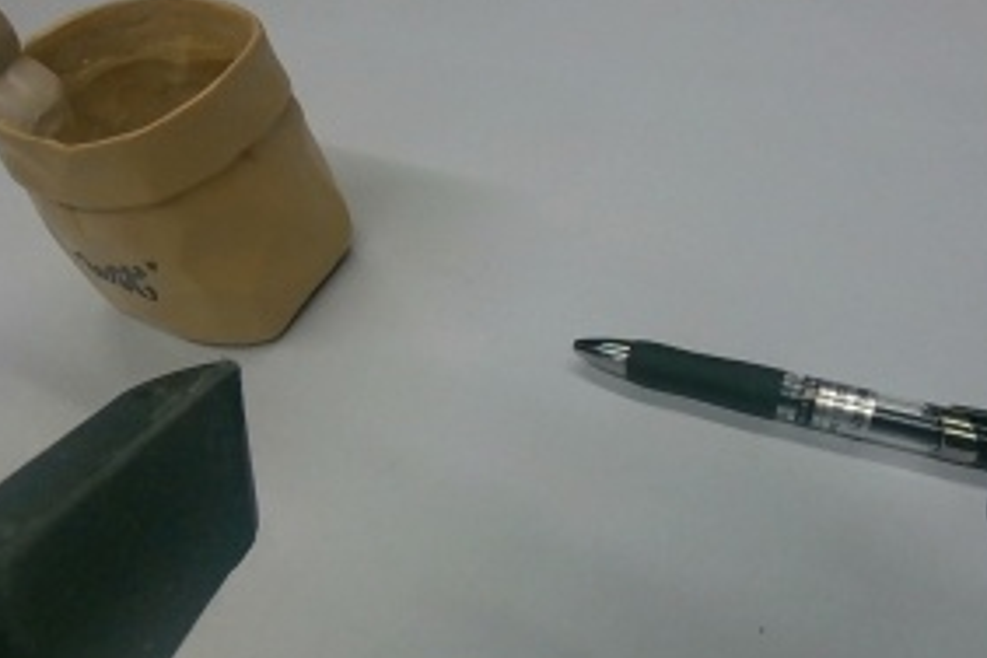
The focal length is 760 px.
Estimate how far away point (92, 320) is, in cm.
24.6
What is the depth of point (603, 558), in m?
0.169
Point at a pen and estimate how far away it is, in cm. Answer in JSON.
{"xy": [953, 435], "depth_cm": 16.6}
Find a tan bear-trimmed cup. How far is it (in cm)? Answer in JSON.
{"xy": [180, 187], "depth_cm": 18.2}
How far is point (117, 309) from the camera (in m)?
0.229
